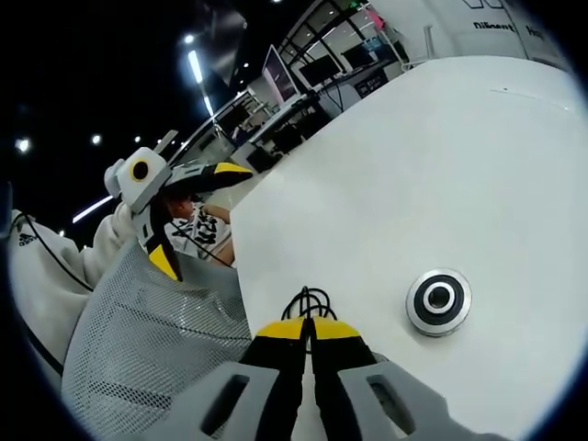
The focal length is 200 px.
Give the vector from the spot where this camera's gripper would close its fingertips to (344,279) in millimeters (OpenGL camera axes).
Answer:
(32, 16, -34)

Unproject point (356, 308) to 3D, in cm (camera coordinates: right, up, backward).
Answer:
(4.1, -6.2, -13.4)

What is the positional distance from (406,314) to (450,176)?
0.459 feet

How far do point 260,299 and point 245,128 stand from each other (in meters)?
3.81

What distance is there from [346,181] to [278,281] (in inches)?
6.27

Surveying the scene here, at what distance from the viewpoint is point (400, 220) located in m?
0.16

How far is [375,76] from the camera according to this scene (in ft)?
5.07

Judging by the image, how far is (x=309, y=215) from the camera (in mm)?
261

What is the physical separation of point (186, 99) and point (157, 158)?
451.4 cm

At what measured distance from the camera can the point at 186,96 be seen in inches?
113.70

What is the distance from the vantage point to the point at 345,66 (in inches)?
113.52

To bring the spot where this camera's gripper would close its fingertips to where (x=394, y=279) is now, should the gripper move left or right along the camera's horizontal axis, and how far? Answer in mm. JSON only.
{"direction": "right", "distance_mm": 64}

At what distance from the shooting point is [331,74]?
2.02 m

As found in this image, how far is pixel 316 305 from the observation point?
0.517ft

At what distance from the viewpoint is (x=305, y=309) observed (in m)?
0.16

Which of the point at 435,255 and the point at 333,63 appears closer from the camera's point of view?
the point at 435,255

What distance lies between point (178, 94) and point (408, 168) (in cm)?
438.2

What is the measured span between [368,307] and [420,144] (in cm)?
21.6

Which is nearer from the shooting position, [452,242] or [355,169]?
[452,242]

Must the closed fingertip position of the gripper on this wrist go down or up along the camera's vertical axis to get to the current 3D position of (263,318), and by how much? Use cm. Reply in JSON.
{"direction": "down", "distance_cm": 3.5}

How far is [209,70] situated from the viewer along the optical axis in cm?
256.6

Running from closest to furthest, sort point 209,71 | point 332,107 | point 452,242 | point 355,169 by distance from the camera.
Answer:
point 452,242
point 355,169
point 332,107
point 209,71

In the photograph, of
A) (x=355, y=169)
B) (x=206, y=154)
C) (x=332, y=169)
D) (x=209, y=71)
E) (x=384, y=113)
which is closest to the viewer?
(x=355, y=169)

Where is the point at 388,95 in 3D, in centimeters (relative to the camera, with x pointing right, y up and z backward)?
(24.9, 38.3, -43.5)

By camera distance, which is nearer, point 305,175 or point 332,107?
point 305,175

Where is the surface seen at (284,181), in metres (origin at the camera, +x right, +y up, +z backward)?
(-0.040, 0.096, -0.411)

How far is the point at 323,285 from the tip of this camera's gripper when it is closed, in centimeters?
4.6
